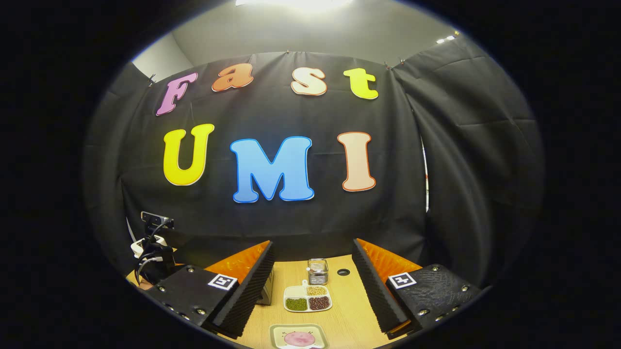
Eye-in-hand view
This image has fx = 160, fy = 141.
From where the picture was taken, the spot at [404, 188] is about 0.71 metres away.
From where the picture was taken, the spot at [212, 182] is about 0.58 metres away.
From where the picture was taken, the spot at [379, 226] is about 0.71 metres away.
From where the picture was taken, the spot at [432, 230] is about 0.62 metres away.
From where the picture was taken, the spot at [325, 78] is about 0.69 metres away.
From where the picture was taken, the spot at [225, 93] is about 0.59 metres away.
